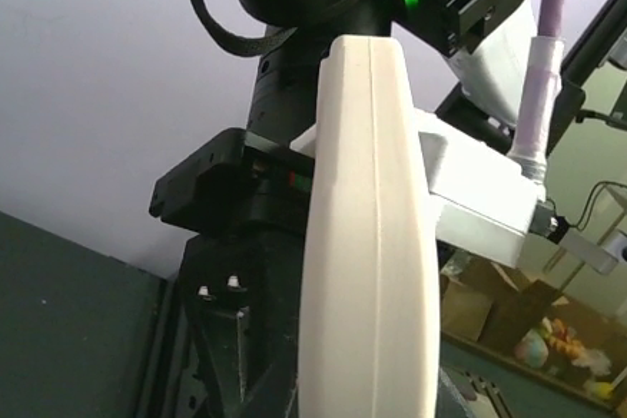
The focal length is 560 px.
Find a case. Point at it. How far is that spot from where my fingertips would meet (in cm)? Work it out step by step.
Where the fingertips would meet: pixel (354, 368), depth ≈ 9.6 cm
Case: pixel (371, 301), depth ≈ 6.2 cm
Ahead = object depth − fingertip depth = 6.2 − 9.6 = -3.4 cm
Right of the fingertips ≈ 0.2 cm
Down from the fingertips ≈ -1.9 cm
Distance = √(ahead² + right² + down²) = √((-3.4)² + 0.2² + (-1.9)²) = 3.9 cm
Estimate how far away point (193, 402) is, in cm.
54.7
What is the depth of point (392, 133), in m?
0.077
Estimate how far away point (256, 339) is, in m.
0.164
